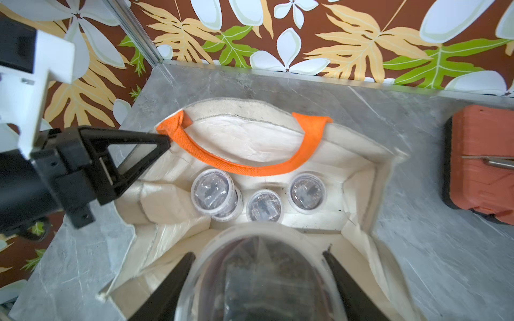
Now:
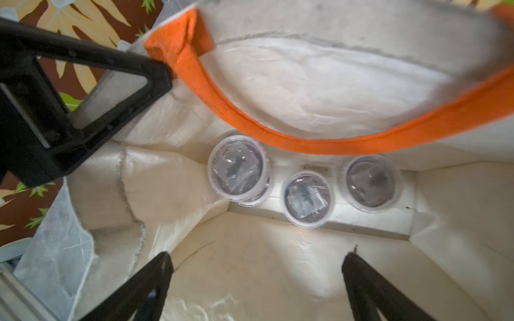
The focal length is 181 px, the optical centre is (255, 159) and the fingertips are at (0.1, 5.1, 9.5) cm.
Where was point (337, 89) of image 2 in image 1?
[261, 138]
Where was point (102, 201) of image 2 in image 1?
[132, 212]
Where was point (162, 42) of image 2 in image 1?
[166, 127]
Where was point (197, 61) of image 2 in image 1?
[184, 132]
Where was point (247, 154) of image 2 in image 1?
[218, 181]
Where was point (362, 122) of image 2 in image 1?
[285, 154]
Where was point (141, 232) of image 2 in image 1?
[155, 228]
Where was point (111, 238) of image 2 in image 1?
[142, 228]
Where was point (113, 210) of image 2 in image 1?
[138, 216]
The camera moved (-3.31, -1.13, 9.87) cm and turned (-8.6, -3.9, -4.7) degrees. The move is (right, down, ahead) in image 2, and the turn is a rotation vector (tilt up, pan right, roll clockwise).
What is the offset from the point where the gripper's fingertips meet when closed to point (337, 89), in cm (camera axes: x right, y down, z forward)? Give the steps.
Same point in image 1: (261, 138)
Lens distortion: small
Without the rotation = (261, 138) rotated by (8.6, 3.9, 4.7) degrees = (277, 111)
Shift in x = 277 - 337 = -60 px
Pixels from centre = 277 - 255 = 22 px
Depth = (focal length * move right - pixels from centre * move ahead) / shift = (181 * (-3.31) - 22 * 9.87) / (-60) = (-599.11 - 217.14) / (-60) = -816.25 / (-60) = 13.6 cm
Right of the camera ~ 6.2 cm
Down from the camera ~ -5.0 cm
From the fingertips = (right, down, depth) - fingertips = (6.2, -5.0, 13.6) - (0.1, 5.1, 9.5) = (6.1, -10.1, 4.1) cm
Between the fingers? no
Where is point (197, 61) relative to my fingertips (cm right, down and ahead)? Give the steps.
Same point in image 1: (184, 132)
Lens distortion: small, but non-square pixels can throw off triangulation
Depth by eye ~ 11.5 cm
Right of the camera ~ -3.7 cm
Down from the camera ~ -5.9 cm
From the fingertips = (right, down, depth) - fingertips = (-3.7, -5.9, 11.5) - (0.1, 5.1, 9.5) = (-3.8, -11.0, 2.0) cm
Between the fingers? no
